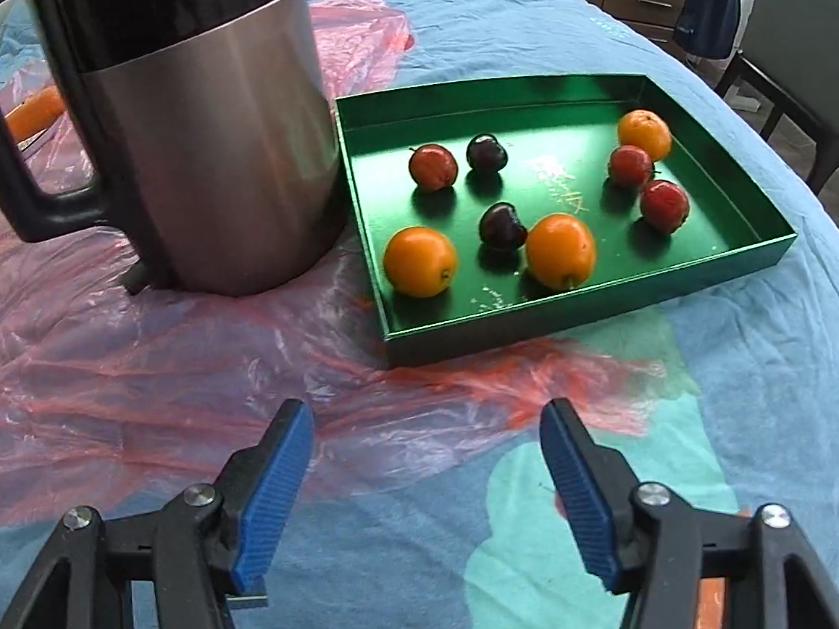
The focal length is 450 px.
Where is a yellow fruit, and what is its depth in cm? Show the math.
Location: (421, 263)
Opposite edges: (385, 248), (452, 275)
Span in the image = √((452 - 385)² + (275 - 248)²) = 72 px
Actual span ≈ 3.8 cm
Distance from the camera = focal length · actual span / span in the image = 450 · 3.8 / 72 = 23.8 cm
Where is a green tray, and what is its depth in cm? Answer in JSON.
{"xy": [553, 125], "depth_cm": 34.9}
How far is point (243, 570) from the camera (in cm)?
6.2
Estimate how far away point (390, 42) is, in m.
0.438
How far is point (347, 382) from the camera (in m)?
0.213
